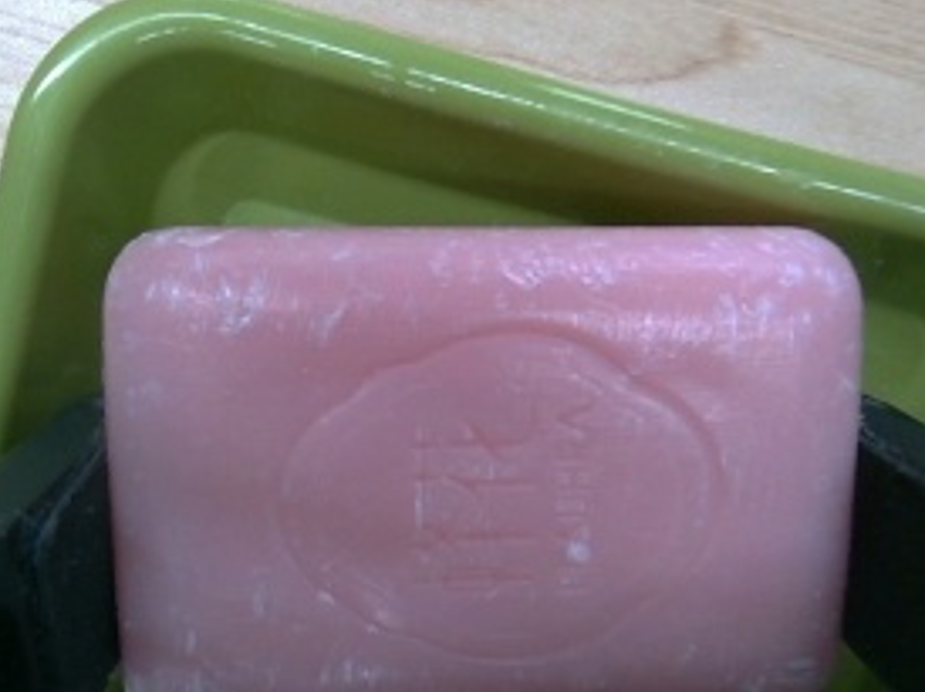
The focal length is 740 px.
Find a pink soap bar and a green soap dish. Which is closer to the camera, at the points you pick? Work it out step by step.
Pink soap bar: at (484, 437), depth ≈ 6.6 cm
Green soap dish: at (221, 109), depth ≈ 8.7 cm
Comparison: 6.6 < 8.7
Answer: pink soap bar
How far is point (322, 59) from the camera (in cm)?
6.9
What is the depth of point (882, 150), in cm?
11.4
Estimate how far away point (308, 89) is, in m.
0.075
